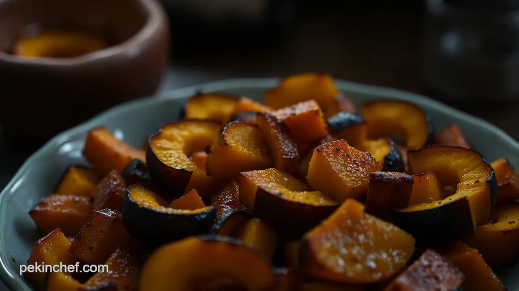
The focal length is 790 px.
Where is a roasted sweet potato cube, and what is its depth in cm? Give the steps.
Position in the image: (341, 170)
Edge pixels: (308, 167), (381, 168)
Size in pixels = √((381 − 308)² + (168 − 167)²) = 73 px
Physical size ≈ 3.3 cm
Depth = focal length × physical size / size in pixels = 790 × 3.3 / 73 = 35.7 cm
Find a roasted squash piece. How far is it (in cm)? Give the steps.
Position in the image: (347, 243)
Edge pixels: (301, 249), (413, 244)
Size in pixels = √((413 − 301)² + (249 − 244)²) = 112 px
Physical size ≈ 4.6 cm
Depth = focal length × physical size / size in pixels = 790 × 4.6 / 112 = 32.4 cm
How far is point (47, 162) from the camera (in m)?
0.436
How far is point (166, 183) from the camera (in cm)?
38.2
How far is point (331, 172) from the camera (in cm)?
35.4
